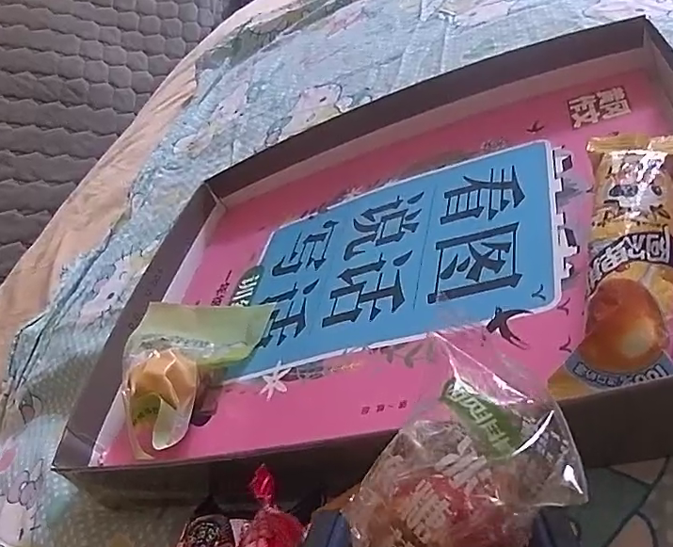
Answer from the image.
* **farther target (the surface at (542, 452), the surface at (546, 196)):** the surface at (546, 196)
* **the yellow bread pack near (624, 274) z distance from camera:** 14.3 centimetres
* **nearer item, the green-wrapped pastry near (177, 368) vs the red label near (440, 519):** the red label
* **the surface at (130, 495) rearward offset from the surface at (654, 347):** 10.5 centimetres
* **extra depth of the surface at (328, 193) over the surface at (430, 290):** 11.3 centimetres
* **the yellow bread pack near (624, 274) ↔ the red label near (440, 519) distance:** 8.4 centimetres
* **the surface at (662, 386) depth:** 11.4 centimetres
